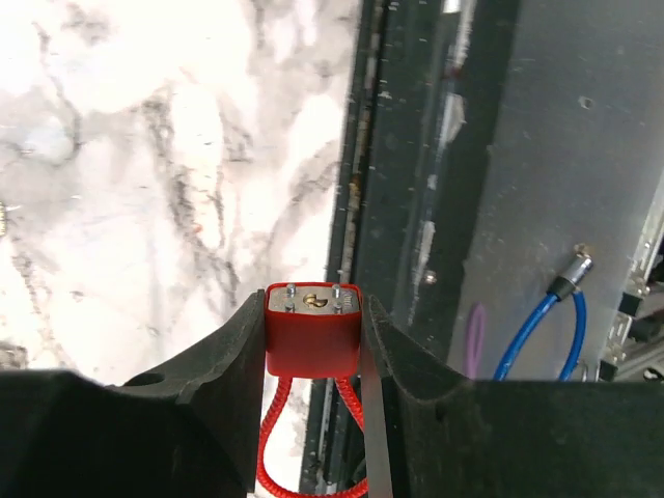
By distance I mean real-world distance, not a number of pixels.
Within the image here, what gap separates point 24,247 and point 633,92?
564 millimetres

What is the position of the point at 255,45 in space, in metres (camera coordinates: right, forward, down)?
(-0.042, 0.215, -0.111)

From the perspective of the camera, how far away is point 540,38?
33.3cm

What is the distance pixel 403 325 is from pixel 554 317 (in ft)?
0.863

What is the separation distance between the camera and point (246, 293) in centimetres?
25.8

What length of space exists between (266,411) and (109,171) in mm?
177

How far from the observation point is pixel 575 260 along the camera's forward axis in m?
0.472

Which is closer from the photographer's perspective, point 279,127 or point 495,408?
point 495,408

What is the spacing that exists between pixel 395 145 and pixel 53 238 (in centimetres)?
21.5

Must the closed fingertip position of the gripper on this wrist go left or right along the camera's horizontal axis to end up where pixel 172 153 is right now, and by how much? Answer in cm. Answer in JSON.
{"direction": "left", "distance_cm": 7.8}

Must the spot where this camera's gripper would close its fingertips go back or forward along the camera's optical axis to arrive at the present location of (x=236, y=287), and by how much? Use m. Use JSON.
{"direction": "forward", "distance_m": 0.104}

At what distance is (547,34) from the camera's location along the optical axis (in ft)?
1.103

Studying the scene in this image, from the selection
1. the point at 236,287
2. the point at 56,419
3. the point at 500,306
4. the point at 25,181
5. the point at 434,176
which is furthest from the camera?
the point at 500,306

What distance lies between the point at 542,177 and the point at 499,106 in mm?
105

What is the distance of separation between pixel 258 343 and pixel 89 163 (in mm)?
151

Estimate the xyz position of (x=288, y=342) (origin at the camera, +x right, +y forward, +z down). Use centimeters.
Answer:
(-1.1, 9.7, 2.1)

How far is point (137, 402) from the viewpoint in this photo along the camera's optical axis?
32 millimetres

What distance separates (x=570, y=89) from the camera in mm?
377

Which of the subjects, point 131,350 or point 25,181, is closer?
point 25,181

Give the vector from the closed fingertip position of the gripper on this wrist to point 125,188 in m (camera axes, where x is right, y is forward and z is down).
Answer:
(-0.099, 0.053, -0.052)

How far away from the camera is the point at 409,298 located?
1.124 ft

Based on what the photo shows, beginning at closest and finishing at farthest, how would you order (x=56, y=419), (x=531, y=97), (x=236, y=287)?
1. (x=56, y=419)
2. (x=236, y=287)
3. (x=531, y=97)

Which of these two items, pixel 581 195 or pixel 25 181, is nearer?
pixel 25 181

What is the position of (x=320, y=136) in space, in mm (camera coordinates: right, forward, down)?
(-9, 253, -73)

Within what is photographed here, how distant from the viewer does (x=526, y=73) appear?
0.337m

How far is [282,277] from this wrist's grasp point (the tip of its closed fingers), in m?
0.123

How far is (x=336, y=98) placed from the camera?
0.251 metres
